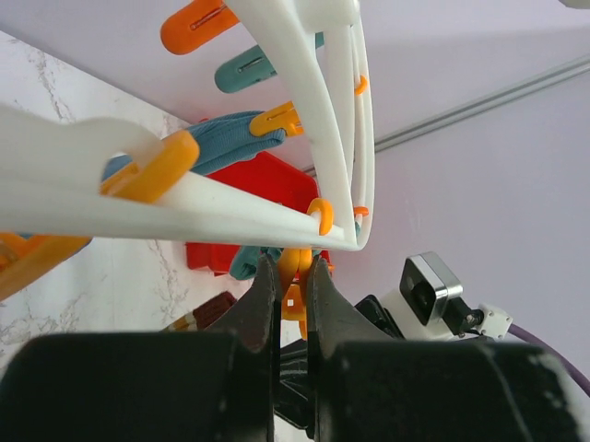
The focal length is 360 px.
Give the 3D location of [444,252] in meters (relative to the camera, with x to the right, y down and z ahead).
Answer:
(0.338, 0.071, 0.842)

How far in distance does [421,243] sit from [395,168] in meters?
0.207

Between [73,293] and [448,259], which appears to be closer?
[73,293]

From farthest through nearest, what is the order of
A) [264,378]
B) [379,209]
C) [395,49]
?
1. [379,209]
2. [395,49]
3. [264,378]

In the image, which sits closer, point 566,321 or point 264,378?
point 264,378

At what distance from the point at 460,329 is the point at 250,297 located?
0.664 feet

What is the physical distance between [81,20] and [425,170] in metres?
0.750

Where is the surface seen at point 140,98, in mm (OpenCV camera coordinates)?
(-292, -228, 656)

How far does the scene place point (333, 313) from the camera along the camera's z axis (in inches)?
3.52

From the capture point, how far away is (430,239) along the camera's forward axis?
2.834ft

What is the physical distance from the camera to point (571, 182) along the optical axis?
0.740m

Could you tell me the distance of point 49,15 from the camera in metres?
0.479

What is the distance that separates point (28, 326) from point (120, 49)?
41.1cm

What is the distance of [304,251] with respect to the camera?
130 millimetres

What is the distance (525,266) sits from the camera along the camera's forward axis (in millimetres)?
755

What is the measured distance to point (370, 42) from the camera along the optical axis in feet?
2.020

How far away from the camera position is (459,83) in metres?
0.770

